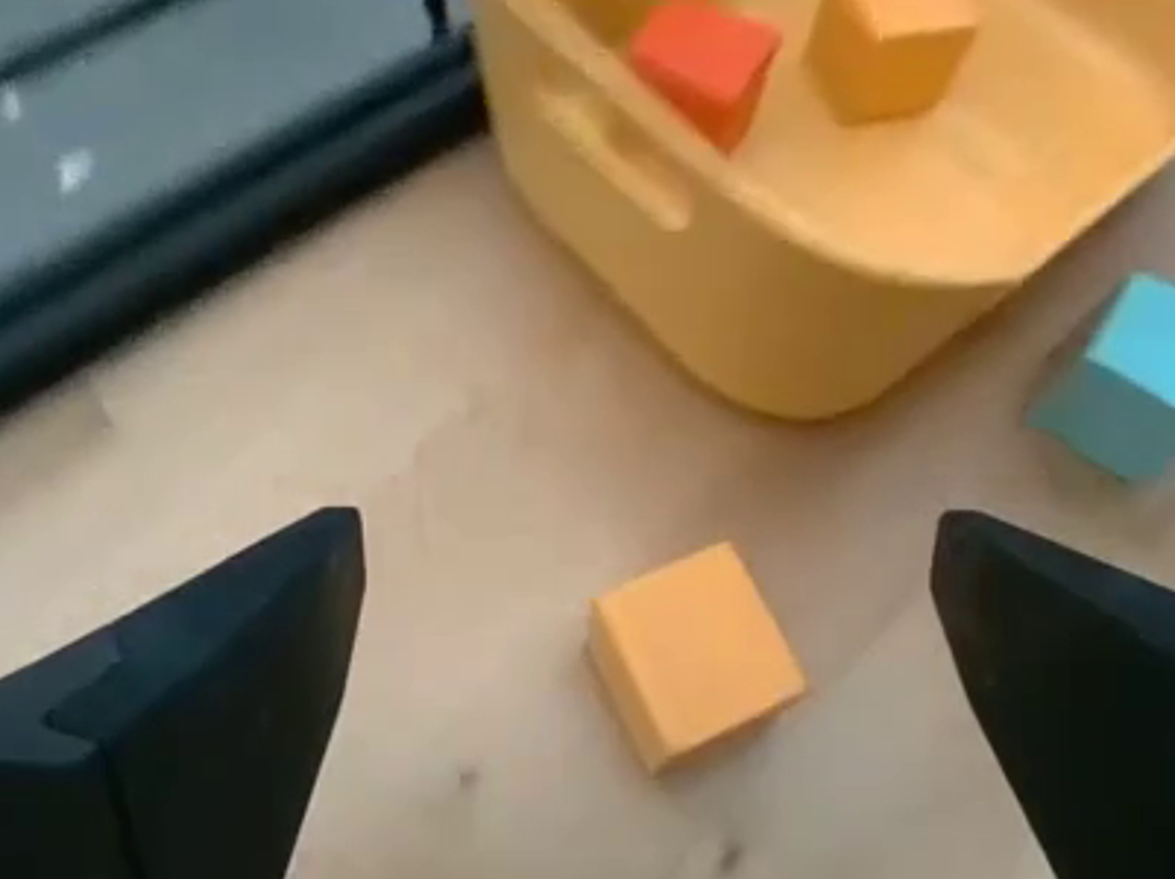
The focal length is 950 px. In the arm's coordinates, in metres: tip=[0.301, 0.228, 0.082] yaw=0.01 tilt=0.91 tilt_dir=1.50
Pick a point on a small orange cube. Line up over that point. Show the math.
Small orange cube: pixel (698, 654)
Spot straight below the gripper: (573, 741)
Offset right in the picture: about 0.019 m
Offset up in the picture: about 0.008 m
Picture right, in the arm's axes = (cos(yaw), sin(yaw)) = (cos(0.01), sin(0.01)) = (1.000, 0.010)
Picture up, in the arm's axes = (-sin(yaw), cos(yaw)) = (-0.010, 1.000)
Move = offset right * picture right + offset up * picture up = 0.019 * (1.000, 0.010) + 0.008 * (-0.010, 1.000) = (0.019, 0.008) m
Goal = tip + move = (0.301, 0.228) + (0.019, 0.008) = (0.320, 0.236) m
Length of the move = sqrt(0.019^2 + 0.008^2) = 0.021 m
Lined up before moving (within 0.02 m)? 0.021 >= 0.02, so no
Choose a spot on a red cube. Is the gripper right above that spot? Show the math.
Red cube: pixel (707, 65)
Spot straight below the gripper: (573, 741)
Offset right in the picture: about 0.030 m
Offset up in the picture: about 0.150 m
Picture right, in the arm's axes = (cos(yaw), sin(yaw)) = (cos(0.01), sin(0.01)) = (1.000, 0.010)
Picture up, in the arm's axes = (-sin(yaw), cos(yaw)) = (-0.010, 1.000)
Move = offset right * picture right + offset up * picture up = 0.030 * (1.000, 0.010) + 0.150 * (-0.010, 1.000) = (0.028, 0.150) m
Goal = tip + move = (0.301, 0.228) + (0.028, 0.150) = (0.329, 0.378) m
Length of the move = sqrt(0.028^2 + 0.150^2) = 0.153 m
Lined up (within 0.02 m)? 0.153 >= 0.02, so no
